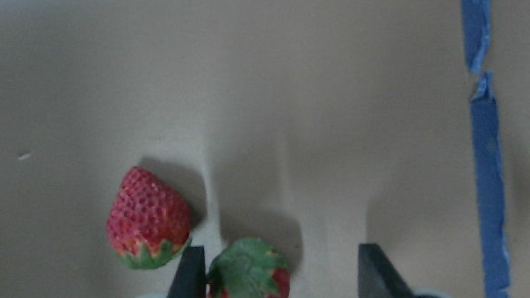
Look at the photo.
For the jaws to point directly at the red strawberry seen at (148, 225), the camera frame direction is up.
The red strawberry seen at (148, 225) appears at a camera distance of 0.146 m.
To line the gripper up with the red strawberry seen at (148, 225), it needs to move 0.049 m left.
